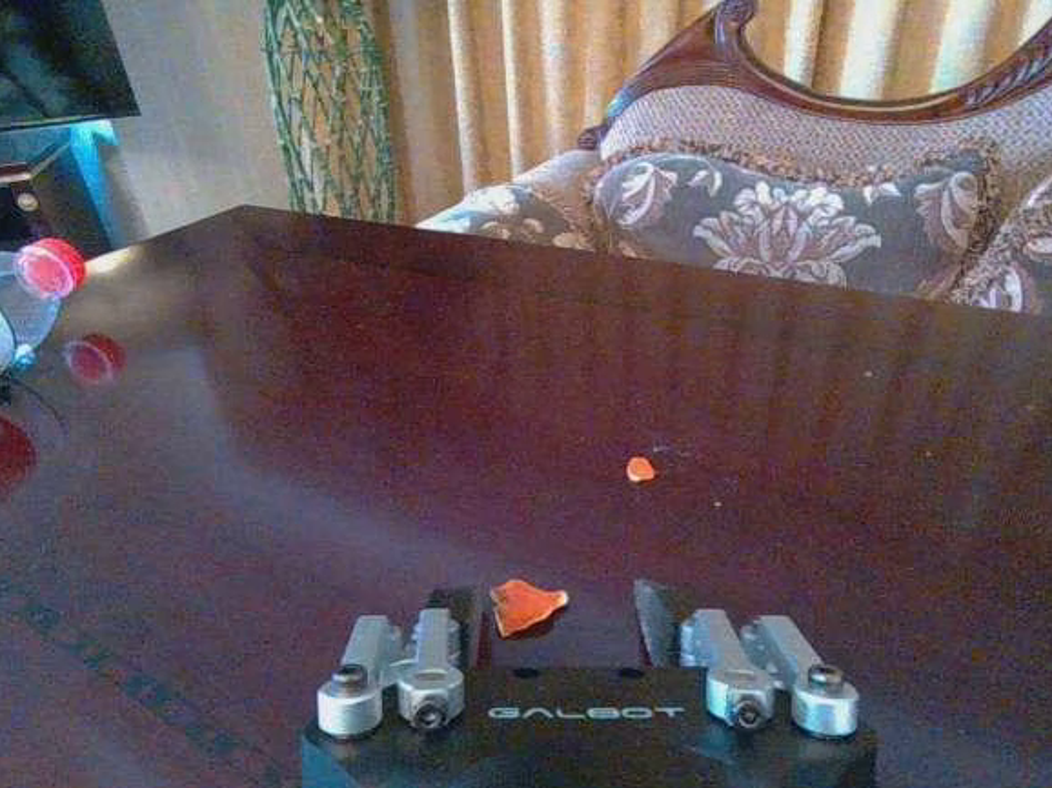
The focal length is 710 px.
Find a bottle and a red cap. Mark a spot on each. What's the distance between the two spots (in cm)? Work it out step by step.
Bottle: at (8, 292), depth: about 37.2 cm
Red cap: at (51, 268), depth: about 41.0 cm
Offset across the image: about 2.2 cm
Depth offset = 41.0 - 37.2 = 3.8 cm
Distance = sqrt(offset across the image^2 + depth offset^2) = sqrt(2.2^2 + 3.8^2) = 4.4 cm
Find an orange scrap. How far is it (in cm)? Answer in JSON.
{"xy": [525, 605], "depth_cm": 22.7}
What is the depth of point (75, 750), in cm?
19.9
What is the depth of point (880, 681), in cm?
19.9
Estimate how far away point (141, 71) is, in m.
2.157
